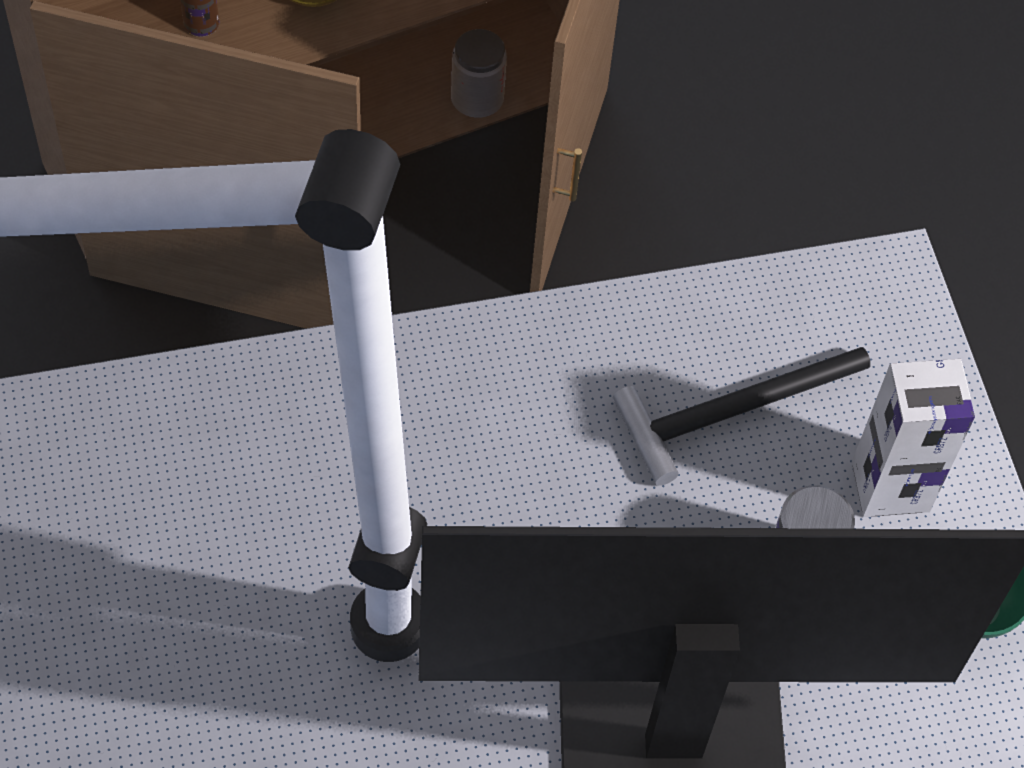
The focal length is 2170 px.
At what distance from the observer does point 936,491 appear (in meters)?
2.239

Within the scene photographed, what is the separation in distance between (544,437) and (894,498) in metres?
0.371

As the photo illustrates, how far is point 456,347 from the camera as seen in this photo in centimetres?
235.7

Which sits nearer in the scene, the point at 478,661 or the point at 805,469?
the point at 478,661

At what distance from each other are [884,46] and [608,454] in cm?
161.6

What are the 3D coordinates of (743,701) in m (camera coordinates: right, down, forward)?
(0.230, 0.315, 2.156)

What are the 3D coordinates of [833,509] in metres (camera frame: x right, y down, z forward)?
(0.319, 0.125, 2.155)

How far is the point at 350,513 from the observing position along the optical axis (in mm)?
2251

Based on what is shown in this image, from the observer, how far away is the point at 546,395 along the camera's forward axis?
2.332 m

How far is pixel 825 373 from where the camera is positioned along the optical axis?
91.90 inches

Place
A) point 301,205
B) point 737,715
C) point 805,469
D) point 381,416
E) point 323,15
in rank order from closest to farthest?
1. point 301,205
2. point 381,416
3. point 737,715
4. point 805,469
5. point 323,15

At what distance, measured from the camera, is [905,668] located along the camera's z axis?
78.79 inches

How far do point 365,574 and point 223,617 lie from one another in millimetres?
240

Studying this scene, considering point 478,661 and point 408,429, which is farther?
point 408,429

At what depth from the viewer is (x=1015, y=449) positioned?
130.06 inches

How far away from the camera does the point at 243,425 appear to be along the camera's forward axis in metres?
2.297

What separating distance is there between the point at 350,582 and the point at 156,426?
0.275 m
